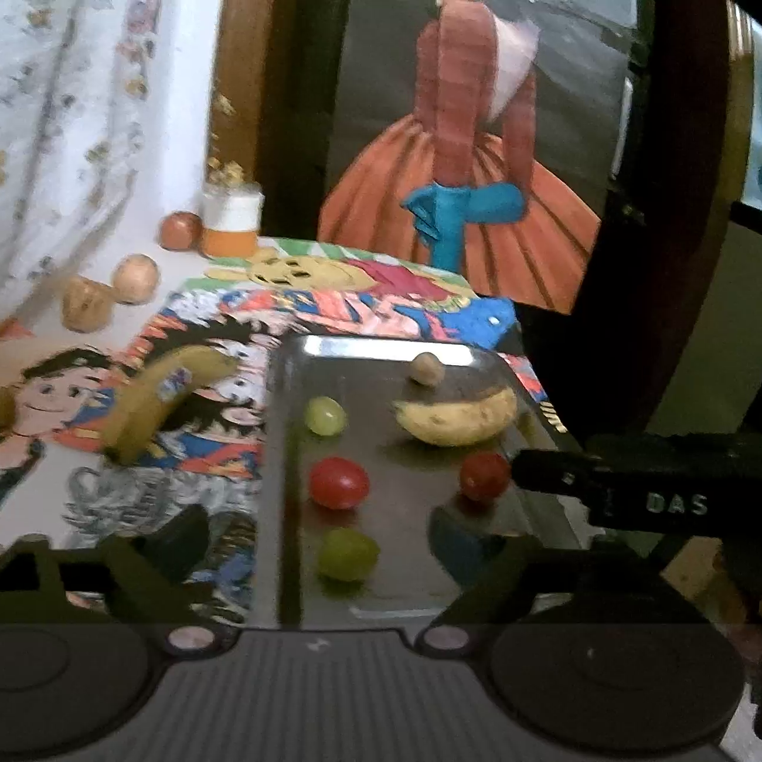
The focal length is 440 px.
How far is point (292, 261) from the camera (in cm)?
58.4
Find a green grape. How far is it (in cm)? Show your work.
Location: (349, 553)
Endpoints: (319, 548), (376, 564)
Apparent size = √((376 - 319)² + (564 - 548)²) = 59 px
Real size ≈ 2.7 cm
Depth = focal length · real size / apparent size = 440 · 2.7 / 59 = 20.1 cm
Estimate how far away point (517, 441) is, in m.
0.294
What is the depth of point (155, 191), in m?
0.575
